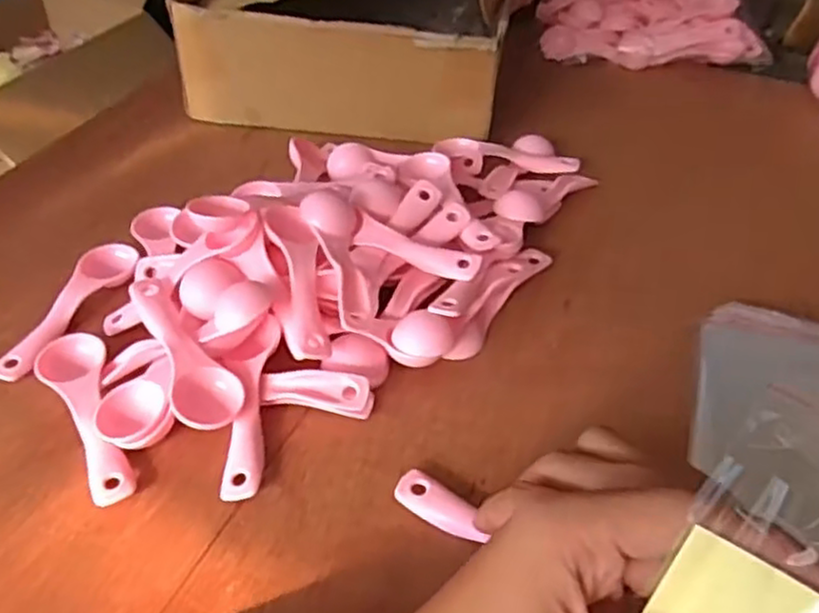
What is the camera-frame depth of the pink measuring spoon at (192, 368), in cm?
40.8
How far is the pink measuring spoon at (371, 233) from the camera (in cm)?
45.9
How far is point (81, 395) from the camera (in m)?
0.388
